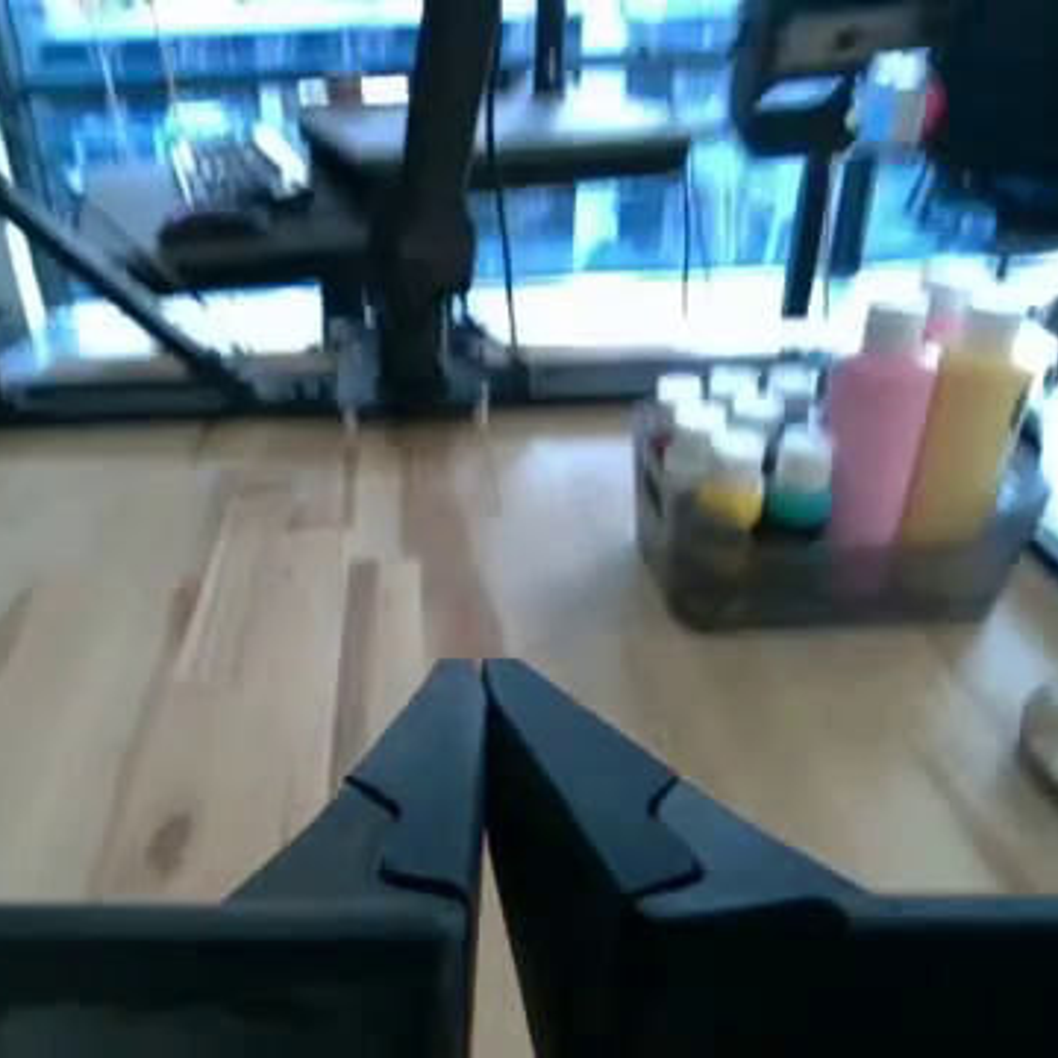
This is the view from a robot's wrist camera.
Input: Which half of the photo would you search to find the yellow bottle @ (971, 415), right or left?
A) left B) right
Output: B
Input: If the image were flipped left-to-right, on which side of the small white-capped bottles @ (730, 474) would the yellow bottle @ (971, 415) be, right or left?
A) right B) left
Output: B
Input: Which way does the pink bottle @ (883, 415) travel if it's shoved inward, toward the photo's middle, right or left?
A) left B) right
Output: A
